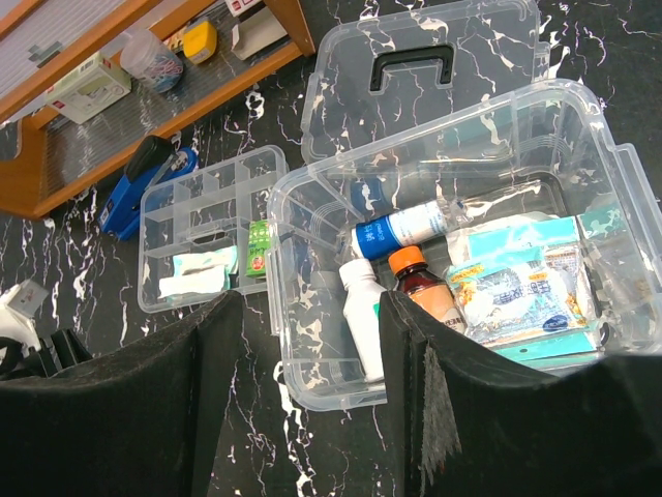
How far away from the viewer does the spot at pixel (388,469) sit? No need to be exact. 340 mm.
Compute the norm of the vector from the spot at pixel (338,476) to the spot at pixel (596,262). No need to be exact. 276 mm.
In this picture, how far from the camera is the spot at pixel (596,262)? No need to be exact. 304 mm.
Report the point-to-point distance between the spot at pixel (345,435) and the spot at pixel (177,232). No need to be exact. 291 mm.
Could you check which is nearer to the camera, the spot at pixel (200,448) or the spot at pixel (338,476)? The spot at pixel (200,448).
